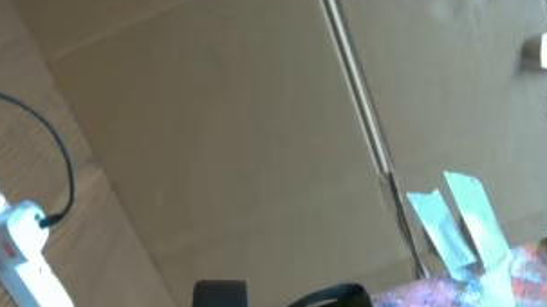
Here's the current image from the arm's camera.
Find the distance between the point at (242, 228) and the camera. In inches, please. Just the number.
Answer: 39.9
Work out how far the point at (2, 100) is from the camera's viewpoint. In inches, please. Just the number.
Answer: 28.6
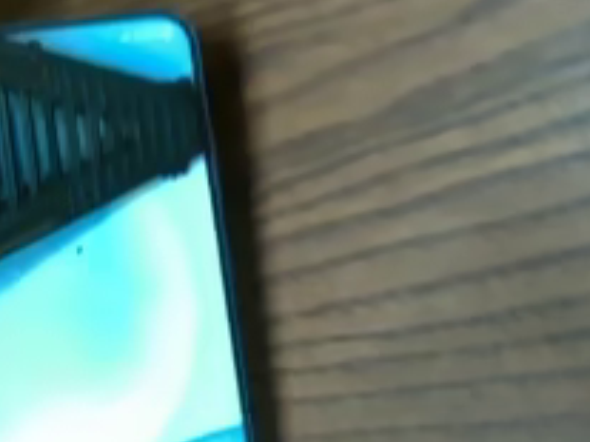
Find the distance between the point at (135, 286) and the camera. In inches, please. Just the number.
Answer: 8.8
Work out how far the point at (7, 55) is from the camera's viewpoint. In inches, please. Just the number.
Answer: 7.8
